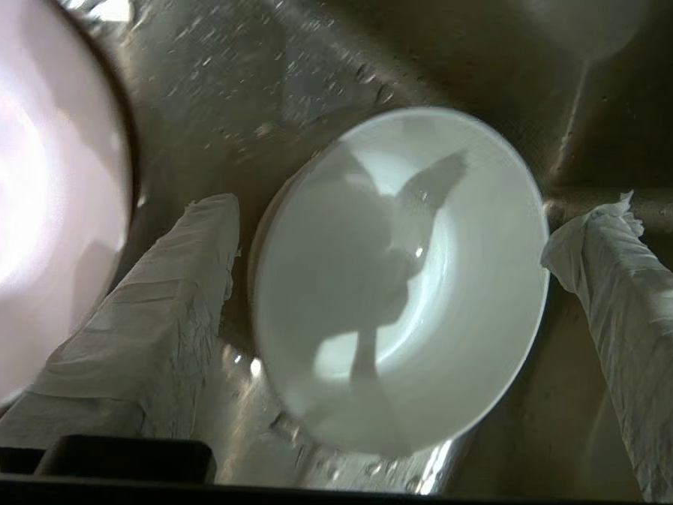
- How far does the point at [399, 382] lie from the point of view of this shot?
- 222 mm.
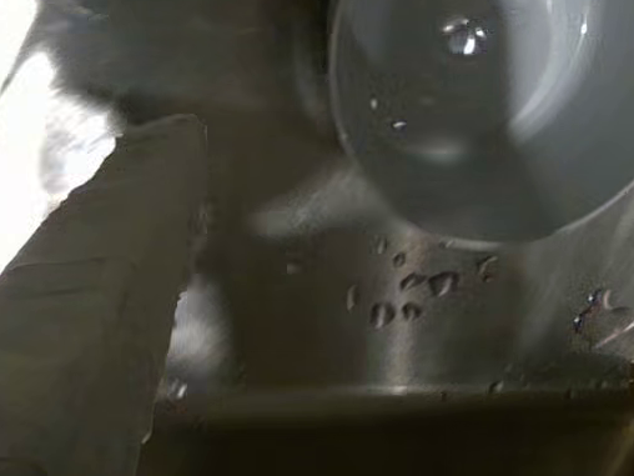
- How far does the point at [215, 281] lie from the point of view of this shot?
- 294 mm.
